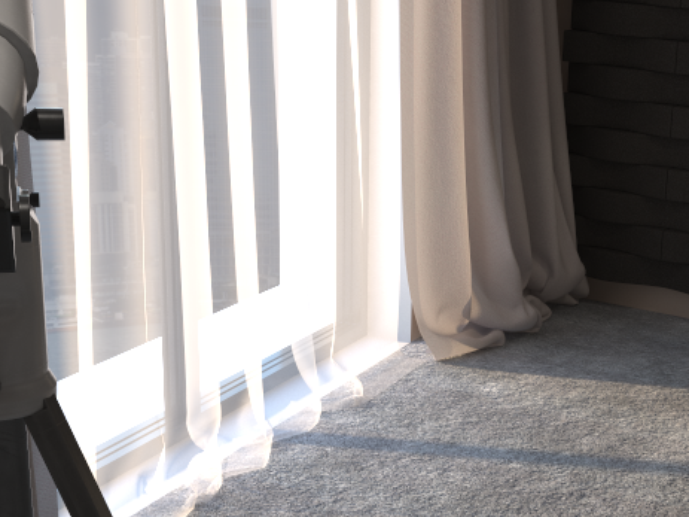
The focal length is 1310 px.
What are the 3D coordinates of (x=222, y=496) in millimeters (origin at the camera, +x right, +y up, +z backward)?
(-255, -508, -2866)

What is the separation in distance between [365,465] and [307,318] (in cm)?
37

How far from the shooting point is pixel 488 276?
386cm

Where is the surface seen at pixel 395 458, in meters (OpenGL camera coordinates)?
(0.12, -0.46, -3.06)

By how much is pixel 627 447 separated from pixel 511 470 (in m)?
0.33

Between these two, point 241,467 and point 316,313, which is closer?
point 241,467

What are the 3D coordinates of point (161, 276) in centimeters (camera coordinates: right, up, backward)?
(-35, -4, -270)

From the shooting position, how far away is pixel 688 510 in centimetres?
276

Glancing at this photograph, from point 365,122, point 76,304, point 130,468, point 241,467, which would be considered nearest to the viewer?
point 76,304

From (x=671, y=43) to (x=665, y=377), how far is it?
1073 millimetres

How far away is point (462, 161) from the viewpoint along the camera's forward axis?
12.0 ft

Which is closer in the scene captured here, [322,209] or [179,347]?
[179,347]

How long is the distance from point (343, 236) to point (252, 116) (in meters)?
0.53

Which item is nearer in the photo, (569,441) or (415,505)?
(415,505)

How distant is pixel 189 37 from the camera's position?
8.47ft

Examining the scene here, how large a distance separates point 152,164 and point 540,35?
170cm

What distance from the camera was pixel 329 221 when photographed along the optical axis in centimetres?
323

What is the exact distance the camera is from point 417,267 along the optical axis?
12.2 feet

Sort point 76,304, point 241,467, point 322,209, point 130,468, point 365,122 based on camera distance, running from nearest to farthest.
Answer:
1. point 76,304
2. point 130,468
3. point 241,467
4. point 322,209
5. point 365,122

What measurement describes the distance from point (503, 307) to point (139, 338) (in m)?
1.54

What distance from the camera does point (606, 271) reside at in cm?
426

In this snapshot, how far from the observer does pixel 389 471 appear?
9.80 feet

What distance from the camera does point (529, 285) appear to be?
4147 mm
